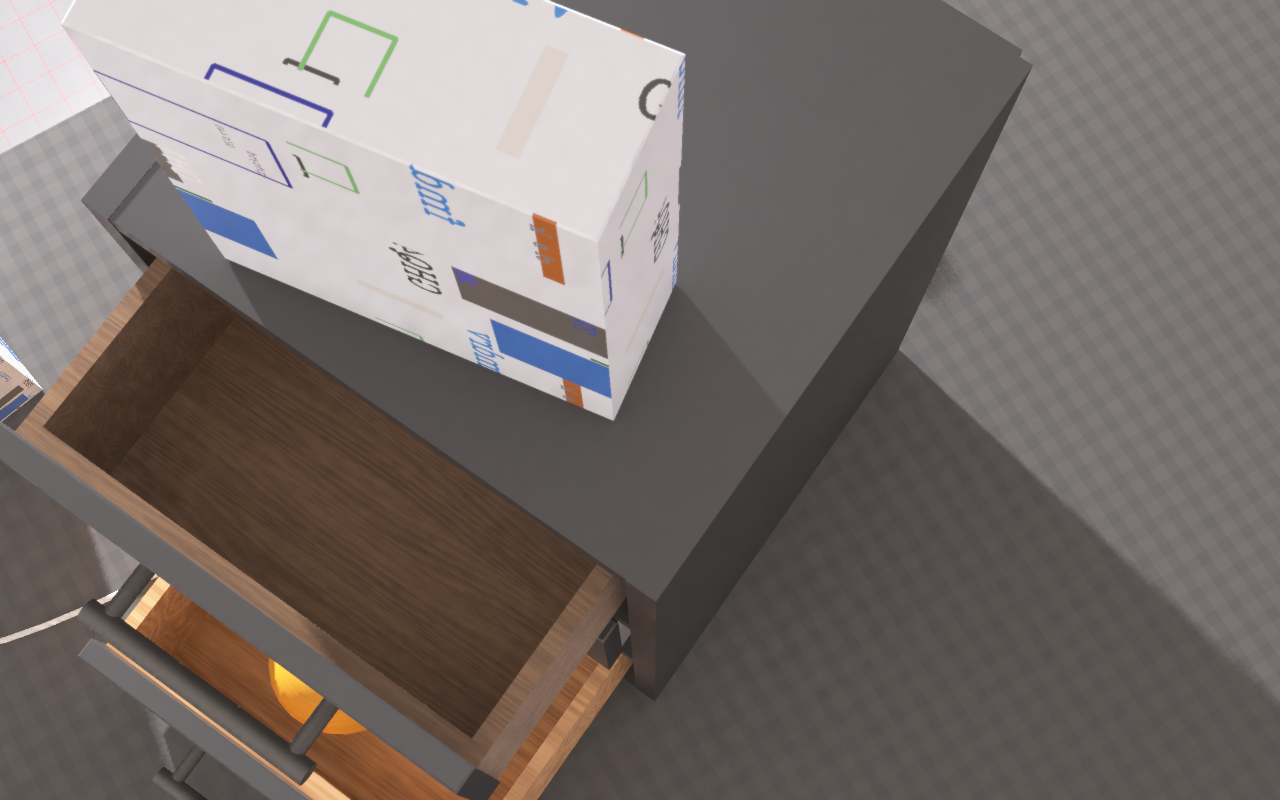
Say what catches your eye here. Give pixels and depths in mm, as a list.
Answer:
- box (423, 164): 490 mm

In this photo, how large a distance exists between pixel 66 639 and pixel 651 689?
0.363 meters

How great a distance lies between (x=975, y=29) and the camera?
0.719m

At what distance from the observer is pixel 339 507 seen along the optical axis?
2.632 ft

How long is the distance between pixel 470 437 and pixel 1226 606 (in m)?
0.588

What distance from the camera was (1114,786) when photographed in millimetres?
1043

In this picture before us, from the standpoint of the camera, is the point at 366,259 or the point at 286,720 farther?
the point at 286,720

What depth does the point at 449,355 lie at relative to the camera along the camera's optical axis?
685 millimetres

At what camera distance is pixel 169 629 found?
1013 millimetres

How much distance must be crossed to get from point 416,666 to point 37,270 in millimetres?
495

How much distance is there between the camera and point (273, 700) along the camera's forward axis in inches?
41.06

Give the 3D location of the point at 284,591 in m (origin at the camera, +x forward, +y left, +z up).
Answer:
(0.793, 0.160, -0.086)

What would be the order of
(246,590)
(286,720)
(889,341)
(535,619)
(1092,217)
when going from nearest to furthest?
(246,590), (535,619), (889,341), (286,720), (1092,217)

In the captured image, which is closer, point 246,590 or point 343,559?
point 246,590

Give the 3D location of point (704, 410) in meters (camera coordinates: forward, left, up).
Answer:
(0.679, -0.025, -0.004)

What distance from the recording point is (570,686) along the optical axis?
41.09 inches

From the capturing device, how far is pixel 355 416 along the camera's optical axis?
2.668 feet

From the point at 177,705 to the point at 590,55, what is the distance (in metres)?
0.555
